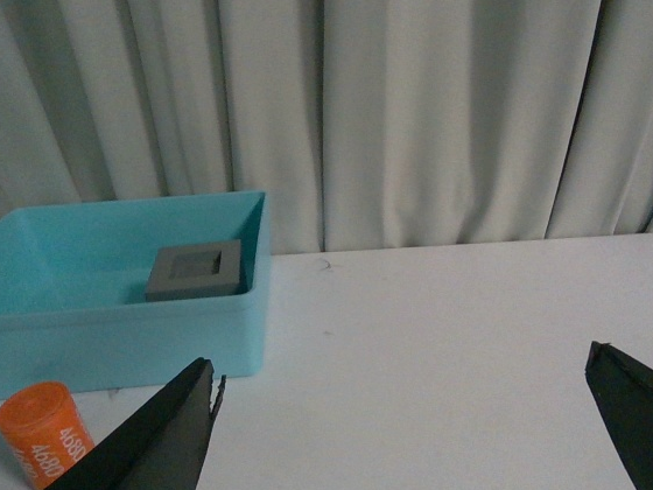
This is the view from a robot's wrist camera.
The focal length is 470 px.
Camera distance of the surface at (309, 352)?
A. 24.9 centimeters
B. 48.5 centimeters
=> B
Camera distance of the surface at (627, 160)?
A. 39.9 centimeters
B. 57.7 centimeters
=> B
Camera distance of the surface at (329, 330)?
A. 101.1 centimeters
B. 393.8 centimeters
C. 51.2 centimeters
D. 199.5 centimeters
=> C
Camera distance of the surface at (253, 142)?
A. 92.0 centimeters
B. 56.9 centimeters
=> B
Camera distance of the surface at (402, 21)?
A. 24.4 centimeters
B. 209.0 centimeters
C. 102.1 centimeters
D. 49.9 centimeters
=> D
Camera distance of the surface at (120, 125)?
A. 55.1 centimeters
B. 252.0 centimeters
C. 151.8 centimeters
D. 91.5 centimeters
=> A
